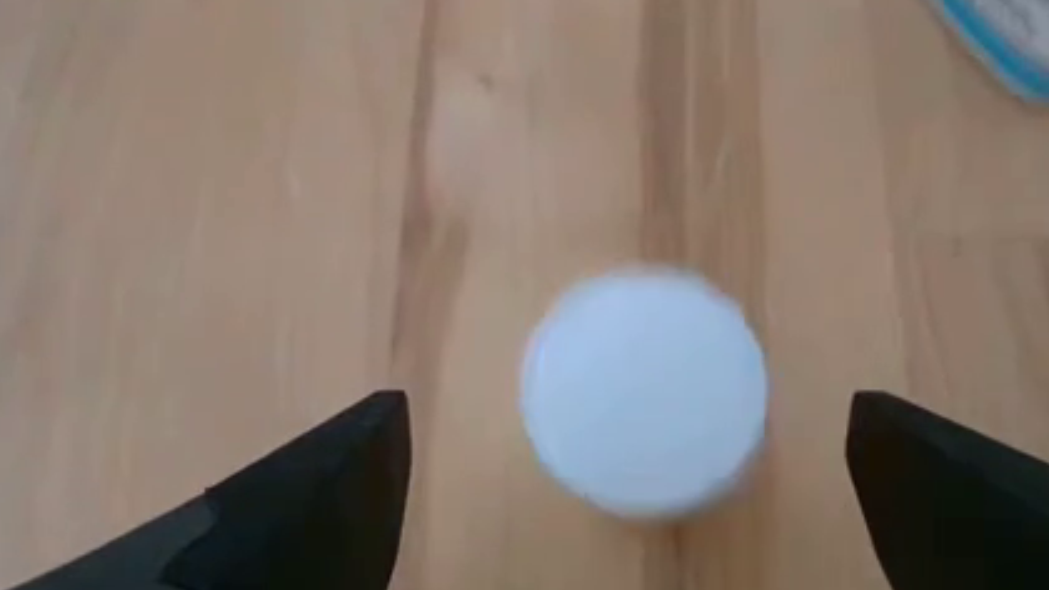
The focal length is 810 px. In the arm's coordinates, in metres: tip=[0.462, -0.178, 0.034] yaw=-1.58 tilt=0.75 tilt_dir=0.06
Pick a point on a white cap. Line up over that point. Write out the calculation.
White cap: at (643, 388)
Spot straight below the gripper: (626, 438)
Gap right in the picture: about 0.001 m
Gap up in the picture: about -0.001 m
Picture right, in the arm's axes = (cos(yaw), sin(yaw)) = (cos(-1.58), sin(-1.58)) = (-0.009, -1.000)
Picture up, in the arm's axes = (-sin(yaw), cos(yaw)) = (1.000, -0.009)
Move = gap right * picture right + gap up * picture up = 0.001 * (-0.009, -1.000) + (-0.001) * (1.000, -0.009) = (-0.001, -0.001) m
Target = tip + move = (0.462, -0.178) + (-0.001, -0.001) = (0.461, -0.179) m
Distance to move = sqrt((-0.001)^2 + (-0.001)^2) = 0.001 m
Lined up before the move (within 0.02 m)? 0.001 < 0.02, so yes
